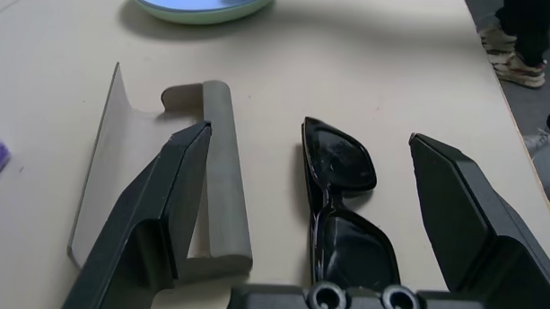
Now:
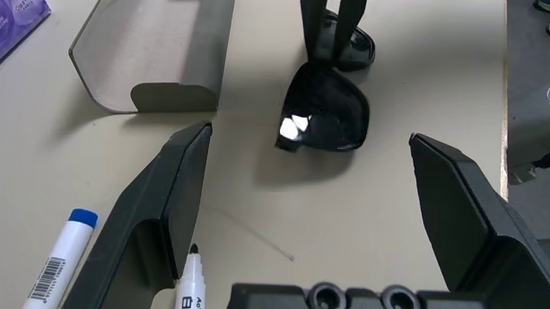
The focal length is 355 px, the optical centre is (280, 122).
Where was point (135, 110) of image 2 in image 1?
hidden
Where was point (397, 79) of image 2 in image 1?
hidden
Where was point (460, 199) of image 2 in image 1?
on the gripper
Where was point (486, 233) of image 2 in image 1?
on the gripper
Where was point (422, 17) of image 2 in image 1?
[431, 113]
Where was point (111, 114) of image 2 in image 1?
hidden
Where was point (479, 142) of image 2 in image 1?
hidden
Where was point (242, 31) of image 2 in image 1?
[250, 154]
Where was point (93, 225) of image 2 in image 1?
out of view
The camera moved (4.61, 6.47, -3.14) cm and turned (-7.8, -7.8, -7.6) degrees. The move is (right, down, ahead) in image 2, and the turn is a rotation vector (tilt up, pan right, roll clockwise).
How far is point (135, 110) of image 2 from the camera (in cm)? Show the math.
In image 1: hidden, so can't triangulate
Estimated depth ≈ 25.0 cm
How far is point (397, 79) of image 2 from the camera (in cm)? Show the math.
In image 1: hidden, so can't triangulate
Estimated depth ≈ 26.2 cm
